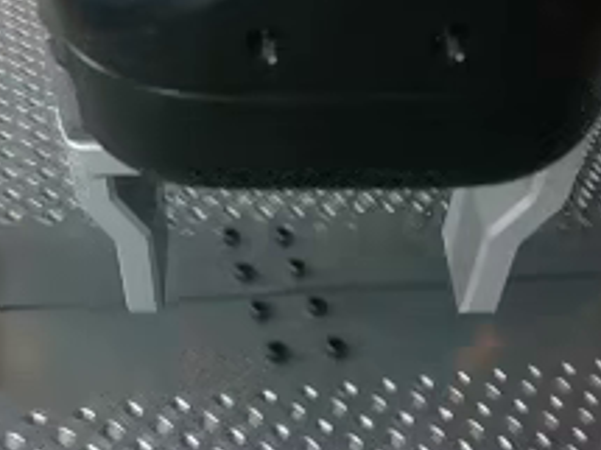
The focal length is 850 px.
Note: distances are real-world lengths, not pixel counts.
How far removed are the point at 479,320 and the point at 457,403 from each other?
0.07 meters

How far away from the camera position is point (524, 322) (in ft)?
1.50

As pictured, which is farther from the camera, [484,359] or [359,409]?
[484,359]

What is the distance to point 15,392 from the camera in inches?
13.57

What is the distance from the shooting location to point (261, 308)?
41.7 cm

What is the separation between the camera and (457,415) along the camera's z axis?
0.39 metres

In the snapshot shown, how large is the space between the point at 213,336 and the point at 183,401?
4.3cm

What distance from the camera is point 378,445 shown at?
36.4 cm

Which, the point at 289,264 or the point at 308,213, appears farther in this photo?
the point at 308,213

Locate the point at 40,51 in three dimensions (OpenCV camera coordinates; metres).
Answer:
(-0.181, -0.121, 0.588)

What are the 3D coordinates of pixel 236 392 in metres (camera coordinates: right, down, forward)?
(-0.028, 0.074, 0.372)

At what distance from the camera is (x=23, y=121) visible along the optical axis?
514 millimetres

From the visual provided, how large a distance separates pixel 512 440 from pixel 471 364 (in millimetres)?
47

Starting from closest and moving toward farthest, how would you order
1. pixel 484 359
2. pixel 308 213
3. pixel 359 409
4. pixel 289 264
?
pixel 359 409 → pixel 484 359 → pixel 289 264 → pixel 308 213

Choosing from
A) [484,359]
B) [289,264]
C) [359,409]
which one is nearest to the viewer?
[359,409]

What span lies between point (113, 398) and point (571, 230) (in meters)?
0.32

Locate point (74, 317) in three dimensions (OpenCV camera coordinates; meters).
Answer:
(-0.105, 0.043, 0.388)

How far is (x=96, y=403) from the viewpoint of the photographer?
0.35 metres

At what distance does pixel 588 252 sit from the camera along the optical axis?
1.724 feet

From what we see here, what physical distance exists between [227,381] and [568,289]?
0.22 metres

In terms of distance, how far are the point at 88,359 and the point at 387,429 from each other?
136 millimetres

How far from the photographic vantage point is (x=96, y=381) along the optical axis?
35.9cm
